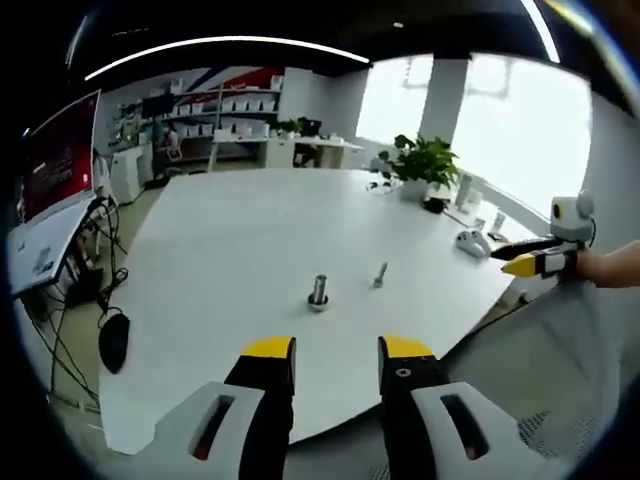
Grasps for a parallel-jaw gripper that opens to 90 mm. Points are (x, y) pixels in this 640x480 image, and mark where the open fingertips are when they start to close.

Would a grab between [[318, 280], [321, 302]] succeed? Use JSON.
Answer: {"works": true}

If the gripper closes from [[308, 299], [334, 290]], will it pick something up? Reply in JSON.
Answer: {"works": true}

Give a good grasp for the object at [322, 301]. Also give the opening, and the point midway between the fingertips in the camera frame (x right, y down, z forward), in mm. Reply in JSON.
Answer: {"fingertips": [[304, 288], [333, 292]], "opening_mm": 49, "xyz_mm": [-24, 78, 351]}

